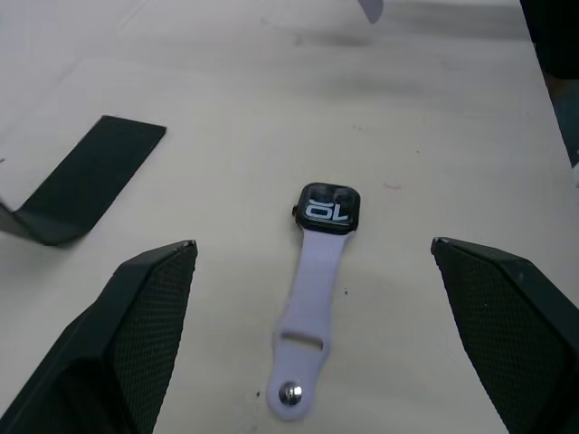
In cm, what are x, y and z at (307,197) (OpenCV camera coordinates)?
(1.2, -1.3, 23.8)

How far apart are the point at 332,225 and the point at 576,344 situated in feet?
0.559

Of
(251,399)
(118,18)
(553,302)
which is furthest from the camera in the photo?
(118,18)

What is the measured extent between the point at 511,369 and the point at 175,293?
74mm

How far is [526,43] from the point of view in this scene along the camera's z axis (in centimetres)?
36.6

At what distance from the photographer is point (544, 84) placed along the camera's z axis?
32.8 cm

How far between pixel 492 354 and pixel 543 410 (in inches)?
0.56

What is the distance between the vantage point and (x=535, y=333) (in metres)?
0.063

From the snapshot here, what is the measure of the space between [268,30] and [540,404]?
16.33 inches

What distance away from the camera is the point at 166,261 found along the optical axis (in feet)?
0.265

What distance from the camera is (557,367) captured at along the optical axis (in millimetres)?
58

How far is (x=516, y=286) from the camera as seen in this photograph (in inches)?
2.71

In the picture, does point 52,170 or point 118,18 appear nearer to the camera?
point 52,170

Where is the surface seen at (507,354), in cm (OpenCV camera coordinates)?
(4.4, 2.7, 7.0)

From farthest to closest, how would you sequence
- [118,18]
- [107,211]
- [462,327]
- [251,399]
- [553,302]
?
[118,18]
[107,211]
[251,399]
[462,327]
[553,302]

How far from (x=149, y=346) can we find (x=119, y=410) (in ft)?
0.039

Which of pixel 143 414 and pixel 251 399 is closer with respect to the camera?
pixel 143 414

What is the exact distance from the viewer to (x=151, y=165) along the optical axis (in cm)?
28.3

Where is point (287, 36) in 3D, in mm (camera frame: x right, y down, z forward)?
(-1, -194, 383)

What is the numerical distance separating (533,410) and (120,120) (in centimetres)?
33.8

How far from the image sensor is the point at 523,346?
0.066 meters

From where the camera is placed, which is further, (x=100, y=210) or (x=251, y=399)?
(x=100, y=210)

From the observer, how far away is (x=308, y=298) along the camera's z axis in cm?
20.5
